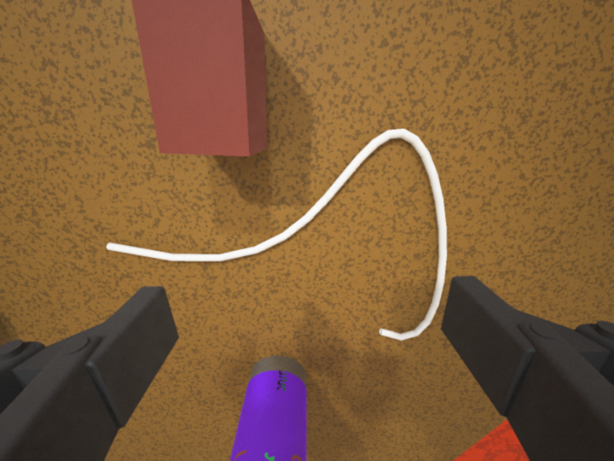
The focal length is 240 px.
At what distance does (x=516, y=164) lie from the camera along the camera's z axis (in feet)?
0.53

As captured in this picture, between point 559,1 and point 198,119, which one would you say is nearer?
point 198,119

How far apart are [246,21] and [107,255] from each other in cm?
18.6

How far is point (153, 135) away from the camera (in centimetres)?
15.4

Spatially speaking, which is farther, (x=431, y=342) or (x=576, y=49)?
(x=431, y=342)

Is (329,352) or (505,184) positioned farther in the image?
(329,352)

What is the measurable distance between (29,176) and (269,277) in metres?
0.17

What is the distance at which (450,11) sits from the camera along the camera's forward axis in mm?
131

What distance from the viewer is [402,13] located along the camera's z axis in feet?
0.43

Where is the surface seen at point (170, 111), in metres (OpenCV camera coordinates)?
(-0.057, -0.050, 0.102)

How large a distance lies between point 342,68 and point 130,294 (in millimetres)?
227

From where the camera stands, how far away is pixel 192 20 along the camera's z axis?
3.56 inches

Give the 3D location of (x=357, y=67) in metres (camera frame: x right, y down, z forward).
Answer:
(0.029, -0.094, 0.140)

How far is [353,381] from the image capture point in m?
0.24

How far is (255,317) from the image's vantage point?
208 mm

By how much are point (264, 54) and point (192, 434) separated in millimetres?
365

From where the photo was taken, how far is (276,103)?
14.7 cm
